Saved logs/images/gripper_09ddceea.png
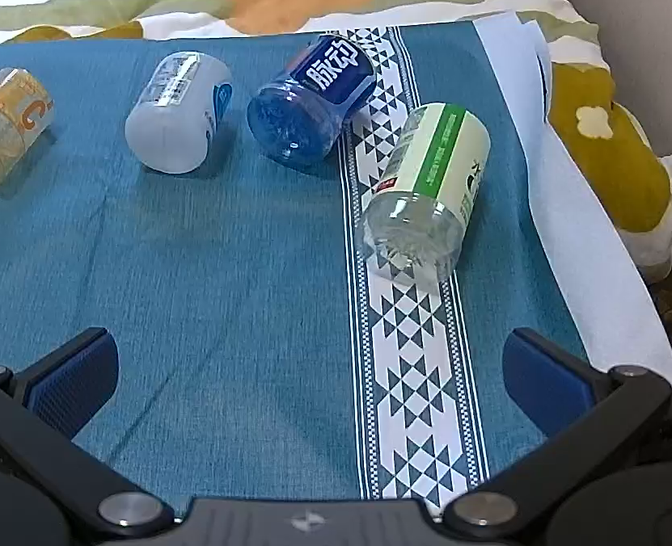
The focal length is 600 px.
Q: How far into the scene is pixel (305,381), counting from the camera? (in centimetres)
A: 34.6cm
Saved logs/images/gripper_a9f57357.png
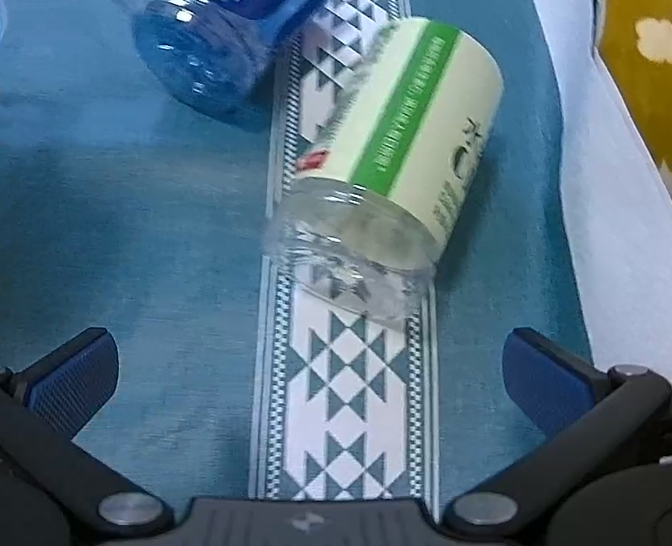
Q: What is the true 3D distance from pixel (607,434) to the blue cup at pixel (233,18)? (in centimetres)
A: 22.2cm
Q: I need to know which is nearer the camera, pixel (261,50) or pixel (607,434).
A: pixel (607,434)
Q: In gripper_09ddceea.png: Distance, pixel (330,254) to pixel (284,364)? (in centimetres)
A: 8.4cm
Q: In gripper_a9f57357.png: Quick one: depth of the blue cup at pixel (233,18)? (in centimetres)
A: 23.5cm
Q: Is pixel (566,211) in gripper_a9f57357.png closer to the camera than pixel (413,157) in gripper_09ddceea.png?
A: yep
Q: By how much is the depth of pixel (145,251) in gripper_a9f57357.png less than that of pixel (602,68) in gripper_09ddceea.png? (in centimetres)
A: 44.7cm
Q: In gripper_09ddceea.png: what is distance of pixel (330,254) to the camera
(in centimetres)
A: 39.5cm
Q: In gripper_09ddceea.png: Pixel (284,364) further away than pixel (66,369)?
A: yep
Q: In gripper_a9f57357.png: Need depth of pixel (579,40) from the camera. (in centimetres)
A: 24.4cm
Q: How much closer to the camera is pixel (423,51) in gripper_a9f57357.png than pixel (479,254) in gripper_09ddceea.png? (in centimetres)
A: 18.2cm
